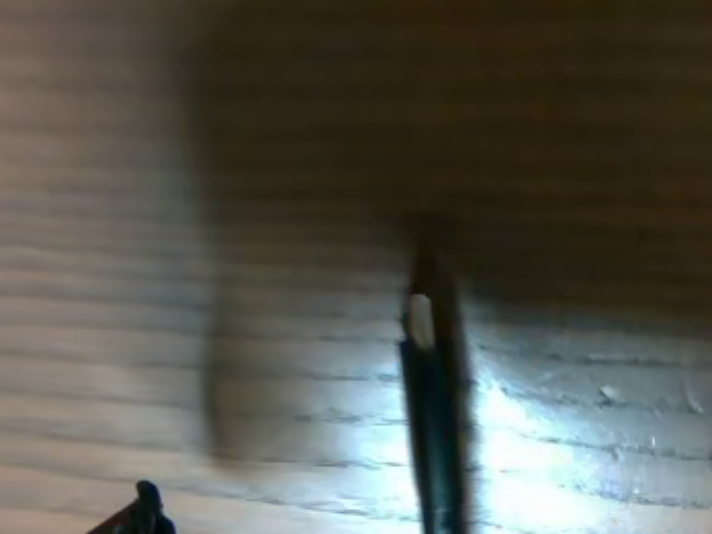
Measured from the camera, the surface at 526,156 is 87 millimeters away.
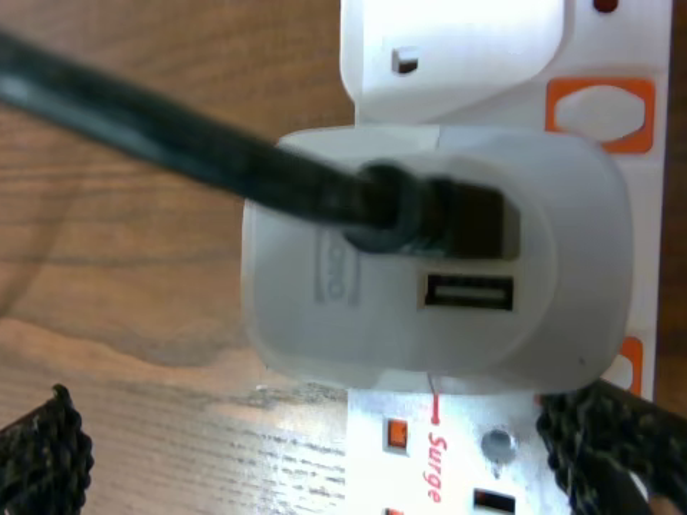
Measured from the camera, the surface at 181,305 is 164 millimeters away.
